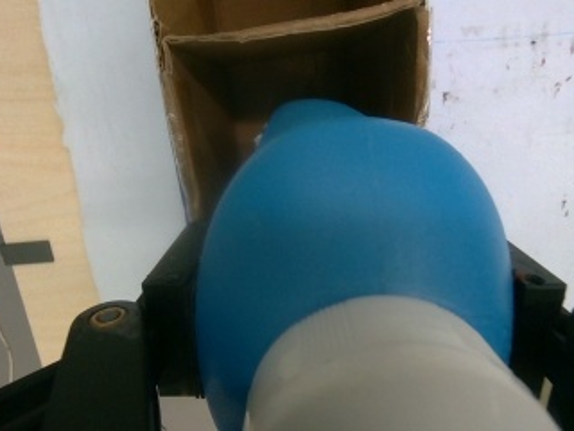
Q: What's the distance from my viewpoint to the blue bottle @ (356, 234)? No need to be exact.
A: Roughly 7 cm
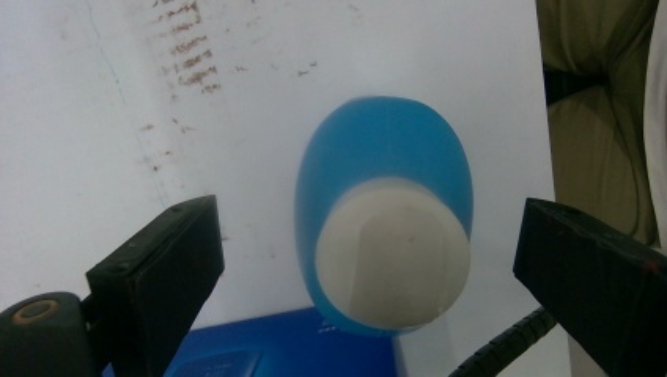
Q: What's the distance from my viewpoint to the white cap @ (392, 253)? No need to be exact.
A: Roughly 6 cm
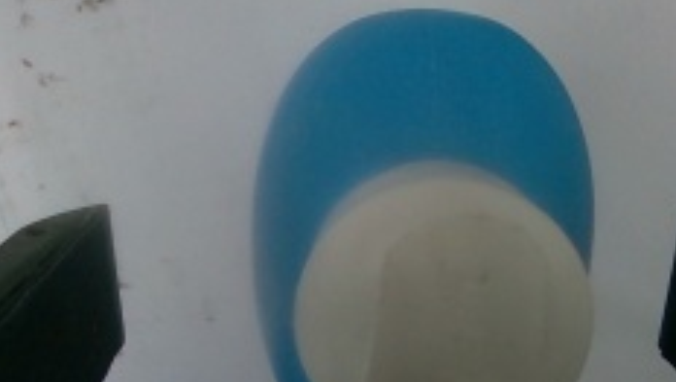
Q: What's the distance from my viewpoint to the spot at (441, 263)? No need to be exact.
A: Roughly 6 cm
